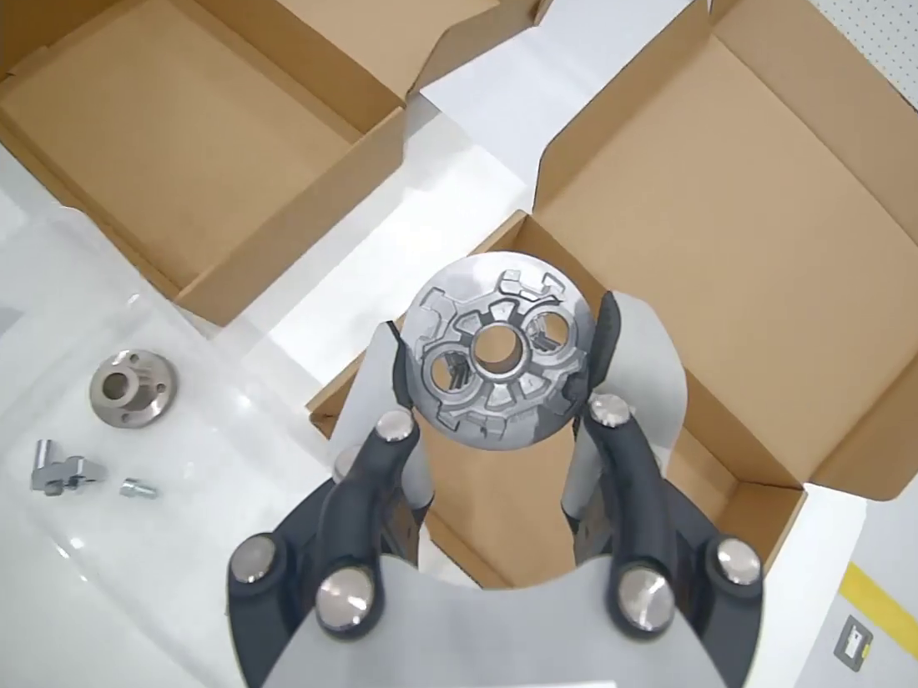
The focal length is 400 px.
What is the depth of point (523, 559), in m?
0.304
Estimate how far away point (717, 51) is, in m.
0.293
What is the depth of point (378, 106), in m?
0.323
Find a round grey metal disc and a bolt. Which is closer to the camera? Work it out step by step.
Round grey metal disc: at (513, 399), depth ≈ 11.9 cm
Bolt: at (643, 595), depth ≈ 5.5 cm
Comparison: 5.5 < 11.9
Closer: bolt
